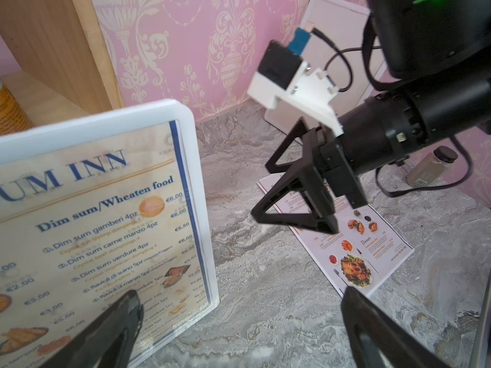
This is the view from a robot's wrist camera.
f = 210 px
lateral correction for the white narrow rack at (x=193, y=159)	left
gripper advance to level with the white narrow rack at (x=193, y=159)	3.4 in
